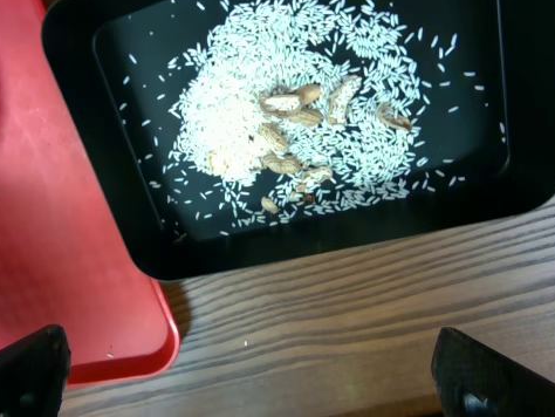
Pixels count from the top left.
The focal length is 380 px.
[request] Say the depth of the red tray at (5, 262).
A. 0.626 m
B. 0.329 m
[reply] B. 0.329 m
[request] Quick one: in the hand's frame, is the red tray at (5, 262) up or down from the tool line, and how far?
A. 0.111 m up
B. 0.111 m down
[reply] B. 0.111 m down
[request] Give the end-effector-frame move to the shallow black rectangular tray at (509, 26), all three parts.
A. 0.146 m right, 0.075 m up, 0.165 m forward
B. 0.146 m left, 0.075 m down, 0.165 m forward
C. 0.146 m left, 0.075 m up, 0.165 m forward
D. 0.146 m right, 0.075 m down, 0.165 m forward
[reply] A. 0.146 m right, 0.075 m up, 0.165 m forward
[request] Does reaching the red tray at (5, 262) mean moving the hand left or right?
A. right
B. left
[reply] B. left
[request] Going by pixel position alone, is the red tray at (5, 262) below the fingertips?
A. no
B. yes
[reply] A. no
